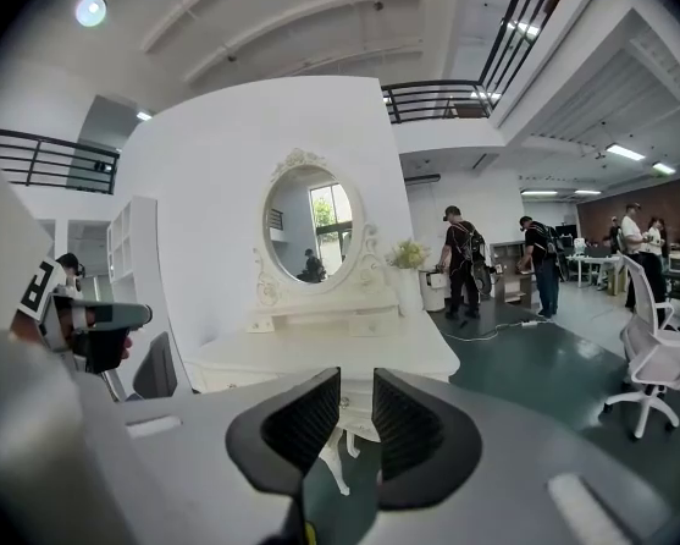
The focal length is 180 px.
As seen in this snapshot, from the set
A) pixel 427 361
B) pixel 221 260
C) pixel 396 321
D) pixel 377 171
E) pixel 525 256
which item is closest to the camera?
pixel 427 361

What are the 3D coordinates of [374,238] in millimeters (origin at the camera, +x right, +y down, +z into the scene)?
(144, -144, 768)

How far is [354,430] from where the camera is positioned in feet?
1.346

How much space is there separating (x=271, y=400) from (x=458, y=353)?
2.012 metres

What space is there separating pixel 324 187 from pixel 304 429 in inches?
35.68

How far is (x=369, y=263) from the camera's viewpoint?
0.785 m

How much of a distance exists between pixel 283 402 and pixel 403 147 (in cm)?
269.4

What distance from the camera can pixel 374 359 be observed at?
1.429ft

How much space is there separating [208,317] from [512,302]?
4156mm

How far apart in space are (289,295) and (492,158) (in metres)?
3.375

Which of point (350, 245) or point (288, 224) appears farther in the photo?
point (288, 224)

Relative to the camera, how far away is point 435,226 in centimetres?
301.5

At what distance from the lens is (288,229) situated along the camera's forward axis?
909 millimetres

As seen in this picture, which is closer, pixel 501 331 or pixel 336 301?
pixel 336 301

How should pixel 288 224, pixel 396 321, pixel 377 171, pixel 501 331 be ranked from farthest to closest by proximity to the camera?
pixel 501 331
pixel 288 224
pixel 377 171
pixel 396 321

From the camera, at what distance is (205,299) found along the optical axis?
1.103m

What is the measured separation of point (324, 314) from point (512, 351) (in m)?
1.846

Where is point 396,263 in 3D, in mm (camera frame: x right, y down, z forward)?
(231, -39, 737)

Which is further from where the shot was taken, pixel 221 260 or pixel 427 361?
pixel 221 260

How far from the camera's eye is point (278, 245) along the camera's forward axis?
3.027ft

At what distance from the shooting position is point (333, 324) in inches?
31.10

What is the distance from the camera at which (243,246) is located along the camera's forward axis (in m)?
0.943

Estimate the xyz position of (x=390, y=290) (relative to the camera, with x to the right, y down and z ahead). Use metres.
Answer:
(0.214, 0.076, 0.769)
